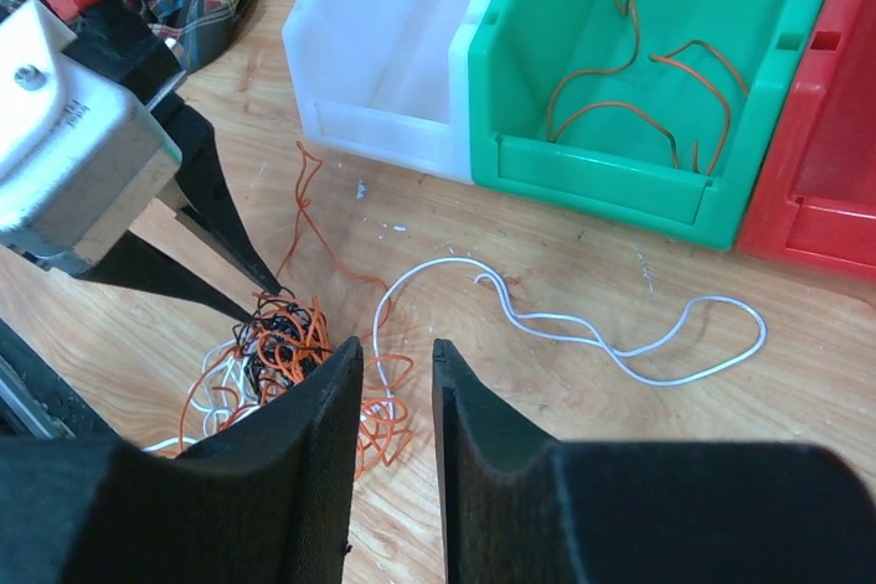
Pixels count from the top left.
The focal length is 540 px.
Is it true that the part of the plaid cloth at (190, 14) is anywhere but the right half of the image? yes
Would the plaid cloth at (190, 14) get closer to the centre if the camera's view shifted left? yes
